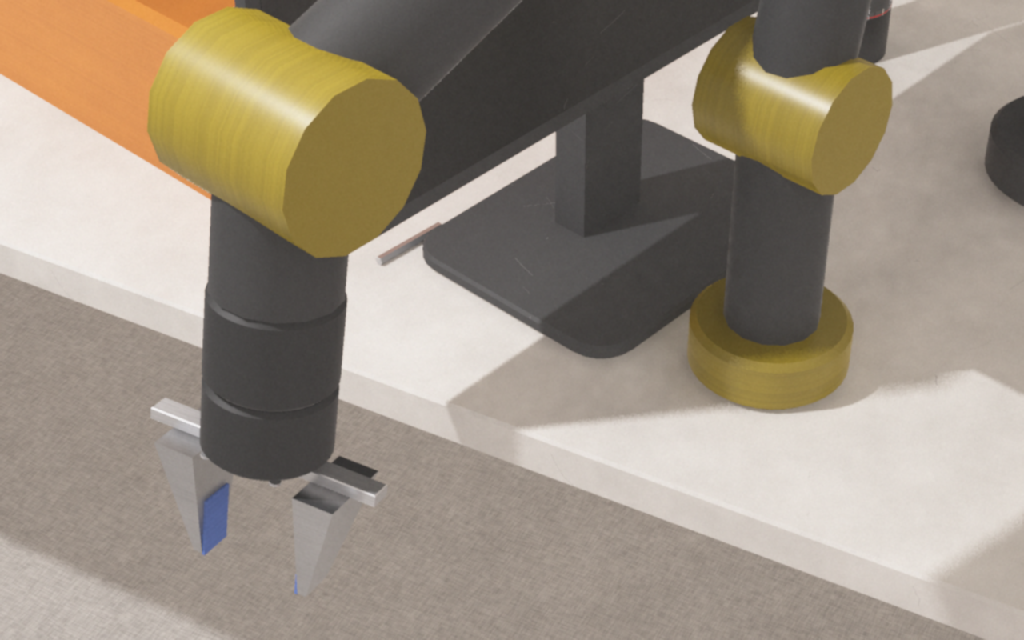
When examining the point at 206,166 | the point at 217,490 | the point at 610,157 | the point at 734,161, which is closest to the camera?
the point at 206,166

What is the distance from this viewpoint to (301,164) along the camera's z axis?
676 mm

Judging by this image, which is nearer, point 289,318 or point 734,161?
point 289,318

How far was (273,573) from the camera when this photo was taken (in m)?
1.86

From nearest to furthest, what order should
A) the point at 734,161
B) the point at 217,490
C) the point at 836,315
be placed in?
the point at 217,490 < the point at 836,315 < the point at 734,161

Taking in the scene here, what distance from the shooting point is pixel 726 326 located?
42.83 inches

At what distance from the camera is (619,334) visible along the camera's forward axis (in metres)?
1.12

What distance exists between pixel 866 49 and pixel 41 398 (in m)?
1.09

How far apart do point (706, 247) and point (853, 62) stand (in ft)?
0.80

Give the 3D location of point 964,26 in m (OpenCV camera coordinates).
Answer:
(0.345, -0.224, 1.423)

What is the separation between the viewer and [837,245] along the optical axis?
120.7 centimetres

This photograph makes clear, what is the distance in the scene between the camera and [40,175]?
1.28 metres

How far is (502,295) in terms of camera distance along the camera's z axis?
1153 mm

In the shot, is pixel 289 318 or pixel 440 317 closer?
pixel 289 318

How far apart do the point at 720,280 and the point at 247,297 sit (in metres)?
0.46

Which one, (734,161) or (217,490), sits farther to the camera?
(734,161)

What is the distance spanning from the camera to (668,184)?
1.25 meters

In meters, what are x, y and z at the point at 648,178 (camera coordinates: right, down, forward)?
(0.091, -0.095, 1.251)

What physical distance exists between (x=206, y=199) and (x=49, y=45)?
17.3 cm

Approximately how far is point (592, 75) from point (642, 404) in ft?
0.65

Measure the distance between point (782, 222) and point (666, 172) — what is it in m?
0.25

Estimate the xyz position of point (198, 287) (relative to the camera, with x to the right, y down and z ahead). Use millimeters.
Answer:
(-198, -20, 1180)

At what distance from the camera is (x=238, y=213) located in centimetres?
71.3
